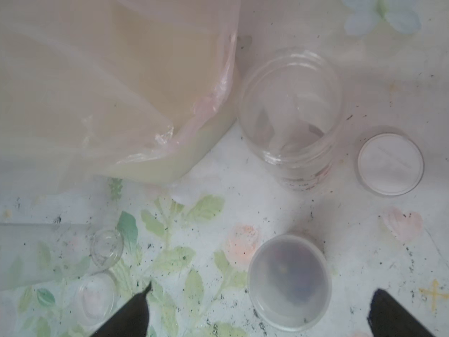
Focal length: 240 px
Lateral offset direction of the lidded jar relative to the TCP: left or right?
right
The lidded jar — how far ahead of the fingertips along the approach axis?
4.5 cm
